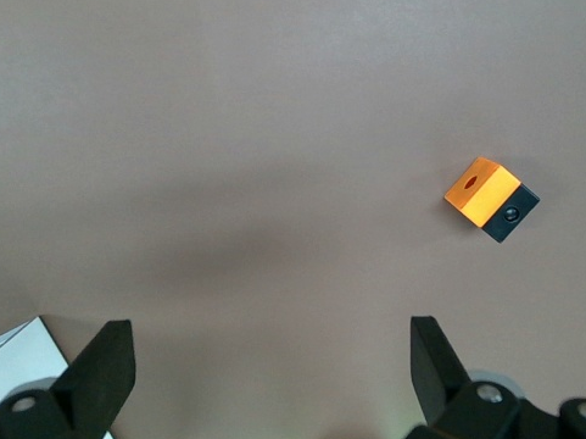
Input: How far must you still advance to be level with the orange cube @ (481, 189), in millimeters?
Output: 385 millimeters
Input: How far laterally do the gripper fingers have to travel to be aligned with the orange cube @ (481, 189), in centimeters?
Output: 22.3 centimeters to the right
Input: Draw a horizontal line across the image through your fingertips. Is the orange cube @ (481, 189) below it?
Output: no
